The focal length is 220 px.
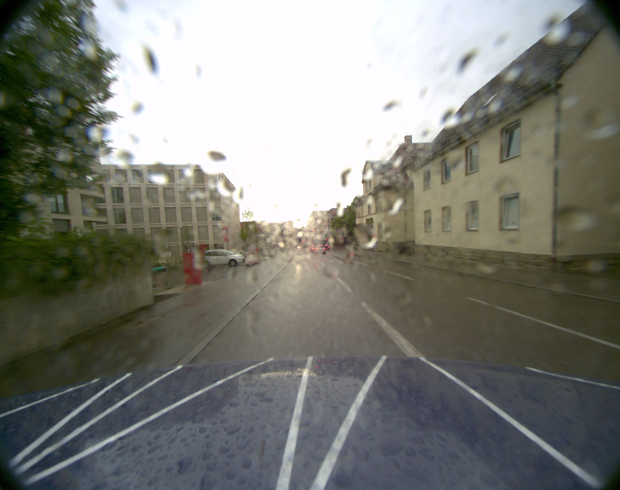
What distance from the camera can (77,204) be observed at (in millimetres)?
23069

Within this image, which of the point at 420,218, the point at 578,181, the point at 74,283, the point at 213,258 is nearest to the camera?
the point at 74,283

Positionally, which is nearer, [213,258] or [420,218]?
[420,218]

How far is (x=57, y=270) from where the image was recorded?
3626 mm

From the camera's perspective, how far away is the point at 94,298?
4.28 metres

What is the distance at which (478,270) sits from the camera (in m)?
10.1

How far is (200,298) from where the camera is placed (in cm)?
720

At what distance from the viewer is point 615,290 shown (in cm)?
594

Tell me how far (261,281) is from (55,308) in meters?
6.85

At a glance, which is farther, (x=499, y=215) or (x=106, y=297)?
(x=499, y=215)

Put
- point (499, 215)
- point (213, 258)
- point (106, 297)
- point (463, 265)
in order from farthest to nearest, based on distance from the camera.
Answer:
point (213, 258) > point (463, 265) > point (499, 215) > point (106, 297)

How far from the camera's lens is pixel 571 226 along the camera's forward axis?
7.75m

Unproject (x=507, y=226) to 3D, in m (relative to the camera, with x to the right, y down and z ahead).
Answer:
(9.00, -0.94, 9.99)

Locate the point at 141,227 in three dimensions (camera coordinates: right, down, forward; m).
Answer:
(-31.89, -3.77, 40.81)

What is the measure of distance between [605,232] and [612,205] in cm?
98

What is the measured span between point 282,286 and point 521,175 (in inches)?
431

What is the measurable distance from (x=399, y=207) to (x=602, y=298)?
1988 centimetres

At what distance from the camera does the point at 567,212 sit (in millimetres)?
7732

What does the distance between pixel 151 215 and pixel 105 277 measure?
1790 inches

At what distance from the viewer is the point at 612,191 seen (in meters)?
7.72

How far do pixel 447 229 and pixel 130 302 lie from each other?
1615 cm

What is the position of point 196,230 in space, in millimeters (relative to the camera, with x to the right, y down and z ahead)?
(-22719, -3336, 43281)

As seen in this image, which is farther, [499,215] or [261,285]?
[499,215]
